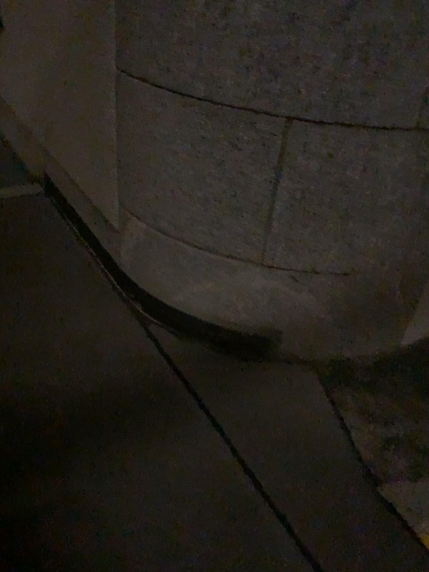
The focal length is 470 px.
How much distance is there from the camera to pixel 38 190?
2867 mm

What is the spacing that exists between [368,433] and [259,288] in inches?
25.1

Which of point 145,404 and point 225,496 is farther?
point 145,404

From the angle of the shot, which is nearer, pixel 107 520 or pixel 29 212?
pixel 107 520

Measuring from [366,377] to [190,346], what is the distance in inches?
28.2

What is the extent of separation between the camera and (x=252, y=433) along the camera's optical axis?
1.61 meters

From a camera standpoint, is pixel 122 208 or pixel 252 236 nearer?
pixel 252 236

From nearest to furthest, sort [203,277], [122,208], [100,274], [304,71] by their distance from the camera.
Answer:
[304,71]
[203,277]
[122,208]
[100,274]

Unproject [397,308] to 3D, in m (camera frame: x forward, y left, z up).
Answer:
(1.88, -0.73, -0.11)

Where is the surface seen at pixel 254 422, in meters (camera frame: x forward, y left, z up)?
(1.65, -0.14, -0.50)

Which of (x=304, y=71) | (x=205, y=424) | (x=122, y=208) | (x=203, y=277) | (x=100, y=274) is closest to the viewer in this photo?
(x=304, y=71)

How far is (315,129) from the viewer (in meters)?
1.37

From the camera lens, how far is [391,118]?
1344mm

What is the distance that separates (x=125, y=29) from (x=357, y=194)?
36.1 inches

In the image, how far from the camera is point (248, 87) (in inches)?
53.0

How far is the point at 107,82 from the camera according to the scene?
68.1 inches

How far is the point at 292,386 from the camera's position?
1.80 metres

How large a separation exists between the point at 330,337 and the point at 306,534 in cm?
74

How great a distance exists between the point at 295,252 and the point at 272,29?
0.69 metres

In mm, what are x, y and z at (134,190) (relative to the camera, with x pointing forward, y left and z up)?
(1807, 304, 343)

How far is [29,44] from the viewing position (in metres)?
2.47

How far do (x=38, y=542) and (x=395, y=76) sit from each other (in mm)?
1584

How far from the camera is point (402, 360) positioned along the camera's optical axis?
78.5 inches
